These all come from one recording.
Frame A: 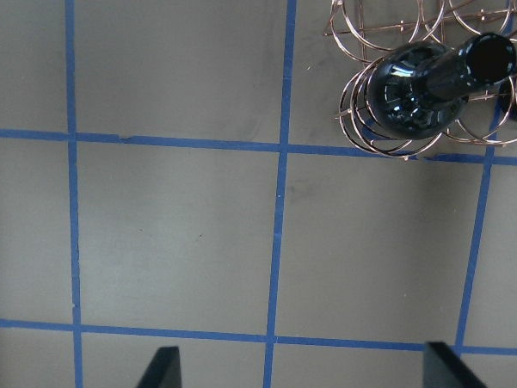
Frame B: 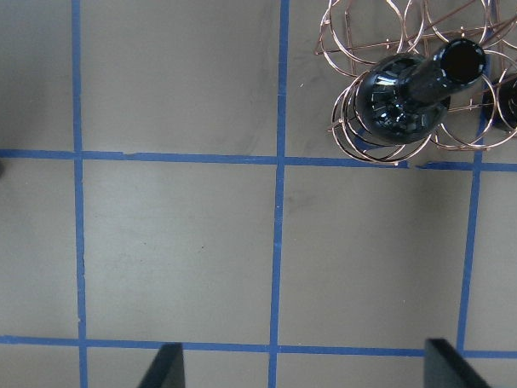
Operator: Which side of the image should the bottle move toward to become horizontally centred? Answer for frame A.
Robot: left
